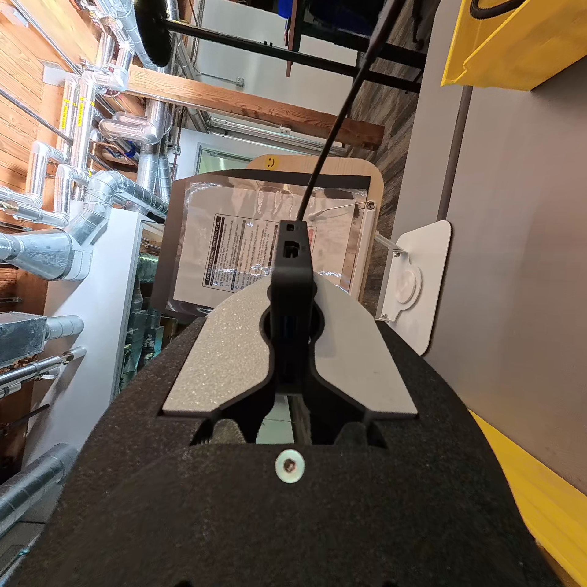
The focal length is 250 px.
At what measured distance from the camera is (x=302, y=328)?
0.09 m

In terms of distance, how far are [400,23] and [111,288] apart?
14.012ft

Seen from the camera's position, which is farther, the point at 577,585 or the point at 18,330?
the point at 18,330

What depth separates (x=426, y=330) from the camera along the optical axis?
39.1 cm

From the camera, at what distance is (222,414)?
0.06 m

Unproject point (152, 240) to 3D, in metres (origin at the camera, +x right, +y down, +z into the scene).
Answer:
(-2.119, -0.798, 3.706)

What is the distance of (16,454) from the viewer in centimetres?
252.8

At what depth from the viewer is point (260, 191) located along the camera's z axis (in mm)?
404

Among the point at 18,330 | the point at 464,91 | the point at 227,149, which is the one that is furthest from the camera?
the point at 227,149

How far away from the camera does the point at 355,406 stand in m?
0.07

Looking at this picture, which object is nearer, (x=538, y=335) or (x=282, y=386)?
(x=282, y=386)

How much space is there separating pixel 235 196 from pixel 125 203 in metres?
3.31

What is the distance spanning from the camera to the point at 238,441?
5.6 cm

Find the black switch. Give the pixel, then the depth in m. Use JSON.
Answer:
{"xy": [292, 286], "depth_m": 0.078}

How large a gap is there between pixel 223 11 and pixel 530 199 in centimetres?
641.7

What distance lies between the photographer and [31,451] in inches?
100.00

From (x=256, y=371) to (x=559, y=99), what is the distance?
0.41 meters

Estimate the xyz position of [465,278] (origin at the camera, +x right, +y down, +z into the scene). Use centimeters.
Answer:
(23.5, -2.0, 33.7)
